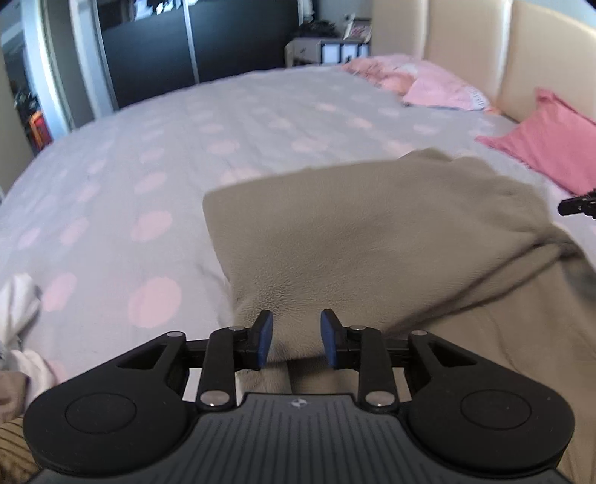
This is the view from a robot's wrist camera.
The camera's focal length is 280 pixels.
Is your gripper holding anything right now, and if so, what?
It doesn't appear to be holding anything.
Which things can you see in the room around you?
I can see a bed with a polka-dot sheet, a brown cloth, pink pillows, a padded headboard and dark cabinet doors.
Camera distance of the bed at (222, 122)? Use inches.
I'd say 27.7 inches.
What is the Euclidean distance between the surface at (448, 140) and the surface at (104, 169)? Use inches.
34.1 inches or so.
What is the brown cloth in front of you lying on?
The brown cloth is lying on the bed.
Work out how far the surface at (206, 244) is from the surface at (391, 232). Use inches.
Approximately 9.3 inches.
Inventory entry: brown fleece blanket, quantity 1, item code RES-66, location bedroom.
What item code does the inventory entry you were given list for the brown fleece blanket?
RES-66
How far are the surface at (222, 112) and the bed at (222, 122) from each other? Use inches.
The distance is about 3.7 inches.
